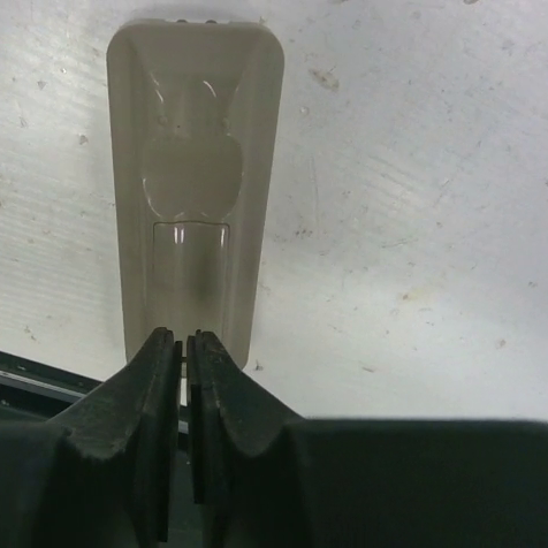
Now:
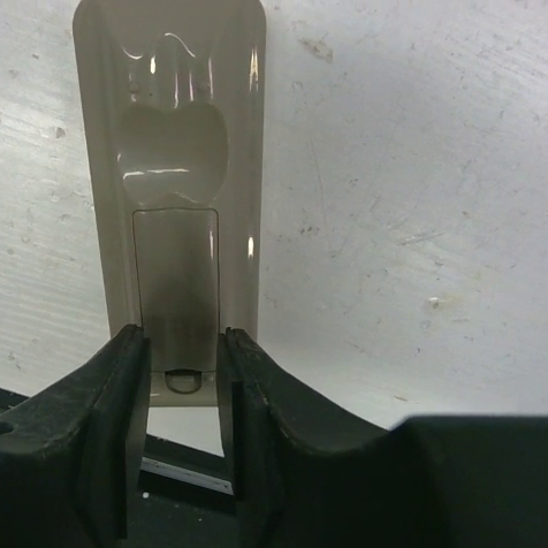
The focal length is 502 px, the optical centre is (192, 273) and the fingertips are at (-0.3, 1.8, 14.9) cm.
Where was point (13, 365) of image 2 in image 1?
[28, 337]
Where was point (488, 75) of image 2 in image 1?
[471, 110]
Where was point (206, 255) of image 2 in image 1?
[216, 261]
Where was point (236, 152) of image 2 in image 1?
[249, 176]
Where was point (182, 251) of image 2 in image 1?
[195, 257]
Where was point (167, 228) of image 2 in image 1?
[183, 238]
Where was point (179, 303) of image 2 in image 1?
[190, 298]
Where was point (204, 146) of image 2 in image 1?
[221, 172]
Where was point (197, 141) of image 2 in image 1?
[215, 167]
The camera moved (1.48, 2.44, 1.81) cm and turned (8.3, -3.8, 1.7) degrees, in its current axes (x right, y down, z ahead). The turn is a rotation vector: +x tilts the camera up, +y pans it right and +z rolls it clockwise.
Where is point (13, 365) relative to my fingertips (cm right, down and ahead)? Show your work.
Match in image 1: (28, 337)
Lens distortion: small
With the camera's turn undone = (28, 337) rotated by (-8.3, 3.8, -1.7) degrees = (63, 415)
Disparity in x = 63 - 13 = 50 px
Pixels from centre = 63 - 192 = -129 px
Depth = (focal length · move right - pixels from centre · move ahead) / disparity = (502 · 1.48 - (-129) · 1.81) / 50 = (742.96 - (-233.49)) / 50 = 976.45 / 50 = 19.5 cm
Right of the camera = (x - centre x) · depth / focal length = (13 - 192) · 19.5 / 502 = -7.0 cm
Down from the camera = (y - centre y) · depth / focal length = (365 - 273) · 19.5 / 502 = 3.6 cm
Offset = (right, down, depth) - fingertips = (-7.0, 3.6, 19.5) - (-0.3, 1.8, 14.9) = (-6.7, 1.8, 4.6) cm
Is that point where the fingertips would close? no
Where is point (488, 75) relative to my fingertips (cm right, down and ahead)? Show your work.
Match in image 1: (471, 110)
Lens distortion: small
With the camera's turn undone = (471, 110) rotated by (-8.3, 3.8, -1.7) degrees = (501, 174)
Disparity in y = 174 - 75 = 99 px
Pixels from centre = 174 - 273 = -99 px
Depth = (focal length · move down - pixels from centre · move ahead) / disparity = (502 · 2.44 - (-99) · 1.81) / 99 = (1224.88 - (-179.19)) / 99 = 1404.07 / 99 = 14.2 cm
Right of the camera ≈ 8.6 cm
Down from the camera ≈ -5.6 cm
Offset = (right, down, depth) - fingertips = (8.6, -5.6, 14.2) - (-0.3, 1.8, 14.9) = (8.9, -7.4, -0.7) cm
Is that point where the fingertips would close? no
